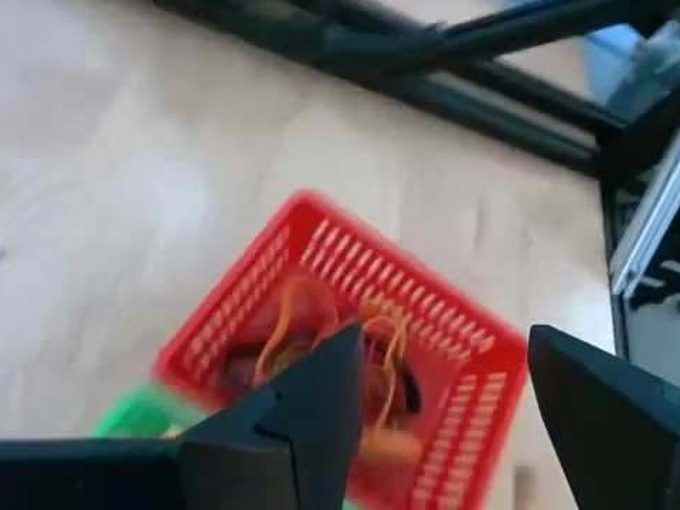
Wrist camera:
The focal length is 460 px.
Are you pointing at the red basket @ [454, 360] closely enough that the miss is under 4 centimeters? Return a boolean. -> False
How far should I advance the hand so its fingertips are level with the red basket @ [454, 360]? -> 12.6 centimeters.
